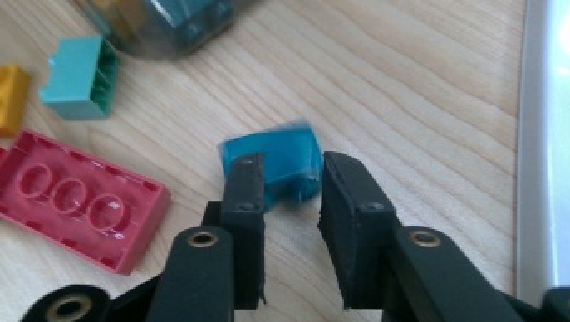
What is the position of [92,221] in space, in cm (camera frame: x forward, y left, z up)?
(11.7, 6.5, -2.0)

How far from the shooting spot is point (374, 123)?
13.9 centimetres

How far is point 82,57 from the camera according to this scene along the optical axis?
0.460ft

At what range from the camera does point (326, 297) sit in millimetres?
116

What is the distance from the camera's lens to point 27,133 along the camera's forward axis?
0.130m

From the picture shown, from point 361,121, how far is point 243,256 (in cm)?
8.3

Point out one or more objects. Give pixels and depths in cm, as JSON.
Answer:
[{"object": "blue brick", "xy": [278, 161], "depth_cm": 10.6}]

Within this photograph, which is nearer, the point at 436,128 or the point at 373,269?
the point at 373,269

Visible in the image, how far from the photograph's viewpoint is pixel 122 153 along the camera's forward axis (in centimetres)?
14.0

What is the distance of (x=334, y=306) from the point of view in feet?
0.378

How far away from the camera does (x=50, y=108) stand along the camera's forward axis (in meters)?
0.150

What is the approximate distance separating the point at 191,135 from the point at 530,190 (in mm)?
119

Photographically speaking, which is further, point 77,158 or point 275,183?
point 77,158

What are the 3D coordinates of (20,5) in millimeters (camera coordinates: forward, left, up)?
(175, 135, 79)

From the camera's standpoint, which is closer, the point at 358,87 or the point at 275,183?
the point at 275,183

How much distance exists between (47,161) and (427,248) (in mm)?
133

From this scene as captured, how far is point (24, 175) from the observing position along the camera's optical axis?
12.5 cm

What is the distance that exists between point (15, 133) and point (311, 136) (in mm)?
125
